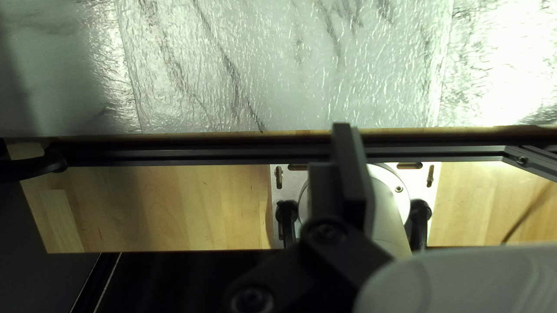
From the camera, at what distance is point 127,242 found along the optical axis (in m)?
0.59

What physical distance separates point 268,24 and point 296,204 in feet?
0.69

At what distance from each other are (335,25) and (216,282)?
0.65 meters

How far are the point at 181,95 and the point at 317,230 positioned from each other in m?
0.39

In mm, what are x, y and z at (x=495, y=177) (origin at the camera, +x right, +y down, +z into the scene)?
(241, 23, 526)

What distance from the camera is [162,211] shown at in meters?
0.57

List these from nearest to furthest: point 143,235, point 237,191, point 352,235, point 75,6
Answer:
point 352,235, point 75,6, point 237,191, point 143,235

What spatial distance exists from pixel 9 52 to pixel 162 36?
0.483 feet

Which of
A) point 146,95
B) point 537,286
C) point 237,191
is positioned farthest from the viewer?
point 237,191

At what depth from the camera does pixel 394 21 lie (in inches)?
17.06

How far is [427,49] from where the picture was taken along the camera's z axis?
0.45 m

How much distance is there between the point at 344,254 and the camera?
10.1cm

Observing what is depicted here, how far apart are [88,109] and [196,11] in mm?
154

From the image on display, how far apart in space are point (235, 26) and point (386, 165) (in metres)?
0.22

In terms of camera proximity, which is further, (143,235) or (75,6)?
(143,235)

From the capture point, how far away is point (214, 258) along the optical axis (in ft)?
3.30

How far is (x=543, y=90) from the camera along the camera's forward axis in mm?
463

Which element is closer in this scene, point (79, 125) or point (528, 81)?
point (528, 81)

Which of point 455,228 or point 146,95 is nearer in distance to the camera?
point 146,95

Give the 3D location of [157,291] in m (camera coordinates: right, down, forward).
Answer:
(-0.229, 0.256, 0.922)

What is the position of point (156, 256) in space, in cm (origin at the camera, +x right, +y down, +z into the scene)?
(-25.1, 20.5, 100.1)

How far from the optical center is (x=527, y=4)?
0.42 meters

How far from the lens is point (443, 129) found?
1.613ft
